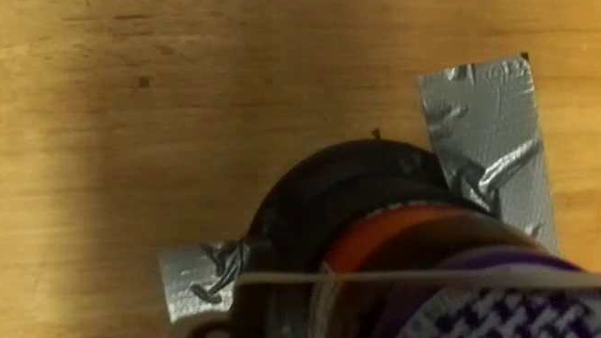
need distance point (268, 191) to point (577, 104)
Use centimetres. 13.4 cm
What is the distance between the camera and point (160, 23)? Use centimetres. 25.4 cm
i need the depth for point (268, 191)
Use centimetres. 26.5 cm
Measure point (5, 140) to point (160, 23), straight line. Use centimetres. 7.2 cm
